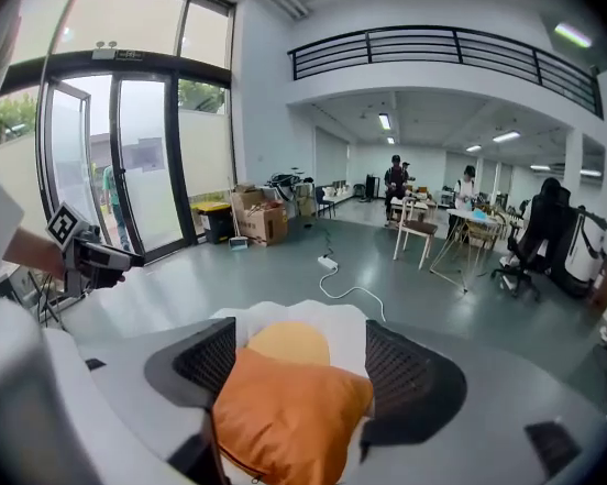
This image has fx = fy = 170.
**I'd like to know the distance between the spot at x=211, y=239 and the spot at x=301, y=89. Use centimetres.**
309

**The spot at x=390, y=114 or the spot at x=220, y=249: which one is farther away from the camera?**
spot at x=390, y=114

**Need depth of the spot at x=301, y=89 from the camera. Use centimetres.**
243

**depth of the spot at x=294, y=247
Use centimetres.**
209

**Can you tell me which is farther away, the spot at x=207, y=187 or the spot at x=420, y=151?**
spot at x=420, y=151

